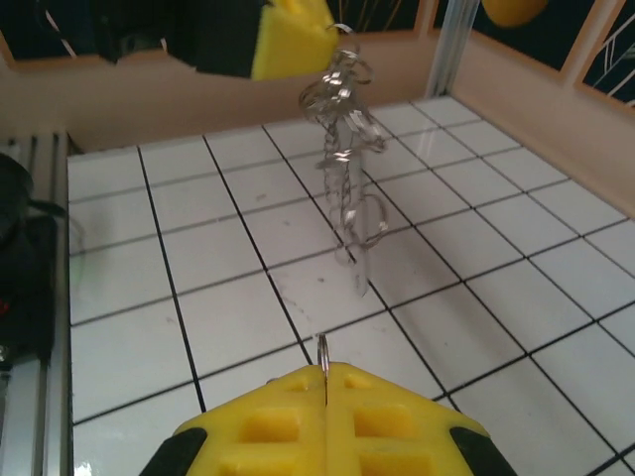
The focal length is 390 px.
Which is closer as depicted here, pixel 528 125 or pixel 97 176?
pixel 97 176

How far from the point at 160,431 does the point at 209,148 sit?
0.425 metres

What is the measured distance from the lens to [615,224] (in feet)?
1.748

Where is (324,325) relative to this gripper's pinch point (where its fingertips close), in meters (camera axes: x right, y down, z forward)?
(0.006, 0.049, 0.300)

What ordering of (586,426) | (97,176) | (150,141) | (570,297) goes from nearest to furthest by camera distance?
(586,426) < (570,297) < (97,176) < (150,141)

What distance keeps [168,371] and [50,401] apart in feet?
0.308

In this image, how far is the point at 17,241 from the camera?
0.357 m

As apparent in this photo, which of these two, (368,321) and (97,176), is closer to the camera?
(368,321)

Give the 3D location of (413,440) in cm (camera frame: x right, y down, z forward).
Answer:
(1.5, 3.1, 6.1)

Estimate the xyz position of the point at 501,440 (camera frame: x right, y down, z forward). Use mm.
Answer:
(153, 165, 322)

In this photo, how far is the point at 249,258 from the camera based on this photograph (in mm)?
451

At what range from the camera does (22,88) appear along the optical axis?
0.558 m

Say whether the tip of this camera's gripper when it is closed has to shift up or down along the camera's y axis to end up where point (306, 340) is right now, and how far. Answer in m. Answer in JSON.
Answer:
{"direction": "down", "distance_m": 0.061}

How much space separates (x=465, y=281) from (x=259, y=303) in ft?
0.764

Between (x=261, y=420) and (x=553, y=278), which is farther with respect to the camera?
(x=553, y=278)

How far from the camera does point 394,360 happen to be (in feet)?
1.213

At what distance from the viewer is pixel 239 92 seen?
68.1 cm

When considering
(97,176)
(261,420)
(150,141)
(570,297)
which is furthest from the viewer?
(150,141)

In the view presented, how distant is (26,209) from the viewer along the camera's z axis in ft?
1.151

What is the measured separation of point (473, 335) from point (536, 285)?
11.7cm

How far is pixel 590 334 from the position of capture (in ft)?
1.321

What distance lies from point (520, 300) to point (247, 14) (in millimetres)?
399

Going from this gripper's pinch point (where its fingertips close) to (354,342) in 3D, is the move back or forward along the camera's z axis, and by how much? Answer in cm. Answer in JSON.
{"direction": "forward", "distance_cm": 28.8}

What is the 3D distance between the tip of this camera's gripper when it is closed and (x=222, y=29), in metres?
0.163

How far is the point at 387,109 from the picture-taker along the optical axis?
0.741m

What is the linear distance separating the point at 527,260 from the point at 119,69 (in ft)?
2.081

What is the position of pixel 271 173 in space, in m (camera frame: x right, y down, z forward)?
(-0.067, -0.101, 0.572)
